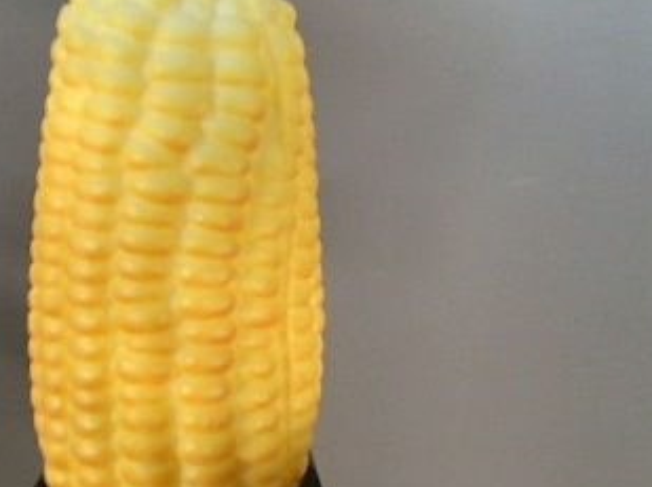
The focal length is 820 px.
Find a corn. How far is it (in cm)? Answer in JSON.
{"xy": [178, 319], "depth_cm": 10.7}
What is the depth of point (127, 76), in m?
0.104
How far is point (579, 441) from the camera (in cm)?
30.1
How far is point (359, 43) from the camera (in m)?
0.275
